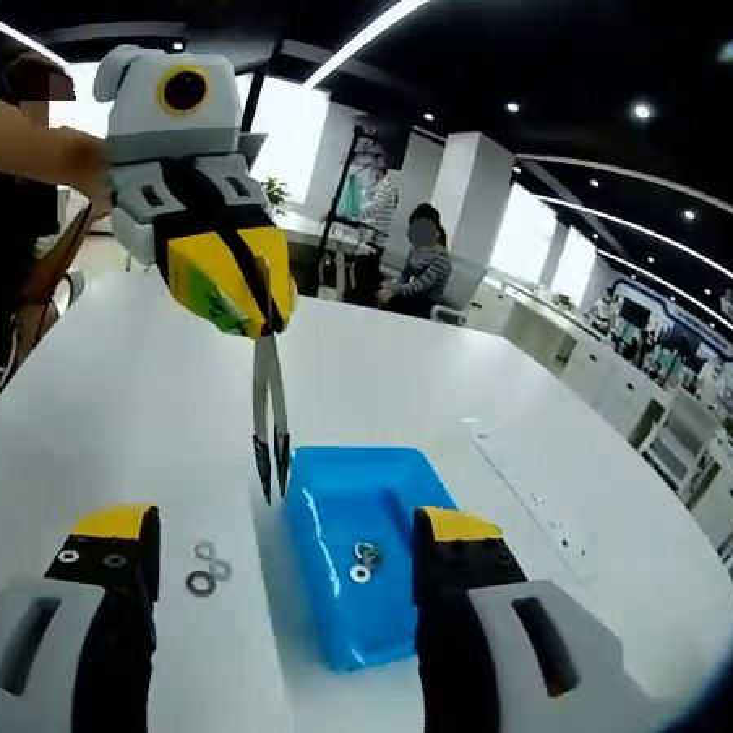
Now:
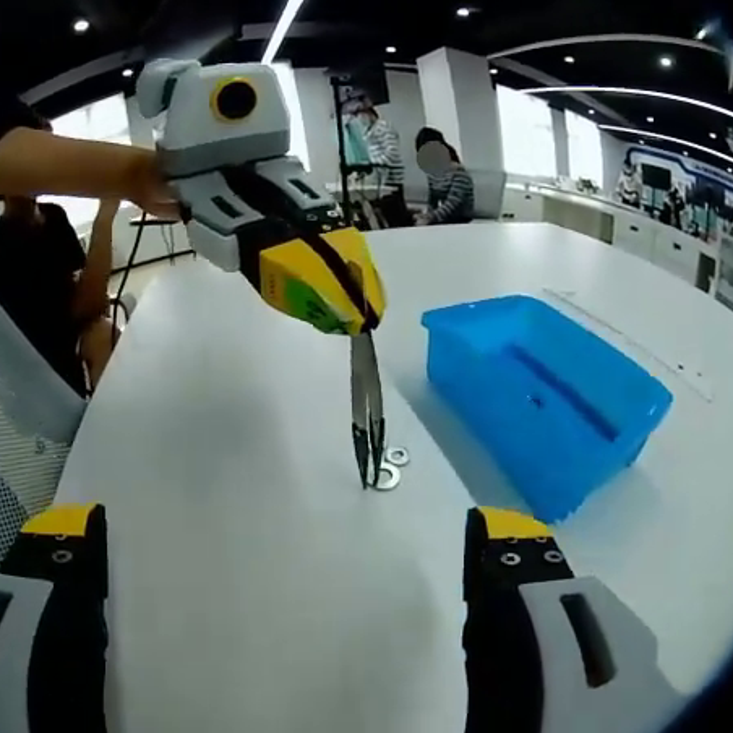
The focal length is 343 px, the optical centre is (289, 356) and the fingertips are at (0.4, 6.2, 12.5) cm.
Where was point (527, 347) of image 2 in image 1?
[399, 495]
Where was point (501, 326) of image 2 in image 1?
[377, 474]
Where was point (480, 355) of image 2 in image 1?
[335, 499]
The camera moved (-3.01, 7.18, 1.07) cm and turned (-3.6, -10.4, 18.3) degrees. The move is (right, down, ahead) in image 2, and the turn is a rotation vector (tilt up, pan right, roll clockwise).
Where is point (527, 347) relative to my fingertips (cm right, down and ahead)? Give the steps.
In image 1: (399, 495)
Lens distortion: too large to triangulate
Depth ≈ 25.3 cm
Right of the camera ≈ 21.3 cm
Down from the camera ≈ -0.8 cm
From the fingertips = (right, down, depth) - fingertips = (21.3, -0.8, 25.3) - (0.4, 6.2, 12.5) = (20.9, -7.0, 12.8) cm
Between the fingers? no
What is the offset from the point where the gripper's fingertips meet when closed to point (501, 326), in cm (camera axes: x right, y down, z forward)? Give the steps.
In image 1: (377, 474)
Lens distortion: too large to triangulate
Depth ≈ 25.3 cm
Right of the camera ≈ 18.2 cm
Down from the camera ≈ -2.5 cm
From the fingertips = (right, down, depth) - fingertips = (18.2, -2.5, 25.3) - (0.4, 6.2, 12.5) = (17.8, -8.7, 12.8) cm
Between the fingers? no
